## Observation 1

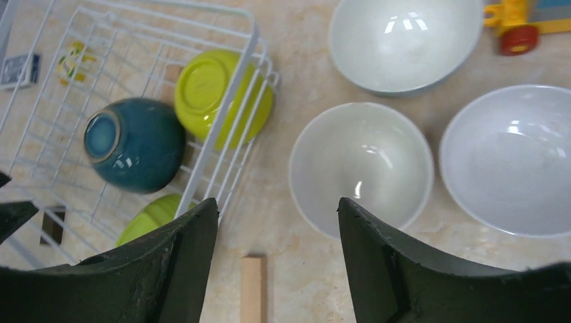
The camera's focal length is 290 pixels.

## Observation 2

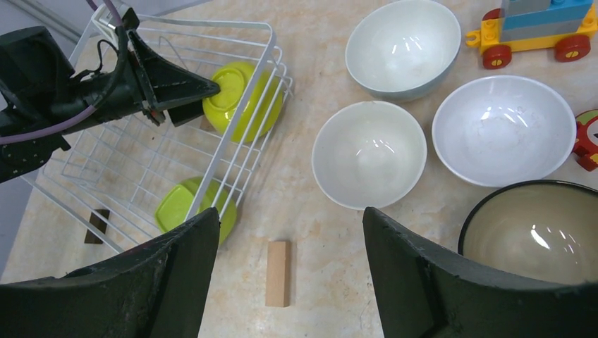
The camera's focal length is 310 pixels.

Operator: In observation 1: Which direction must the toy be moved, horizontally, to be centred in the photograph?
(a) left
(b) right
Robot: (a) left
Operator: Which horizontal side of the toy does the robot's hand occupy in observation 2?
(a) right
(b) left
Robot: (b) left
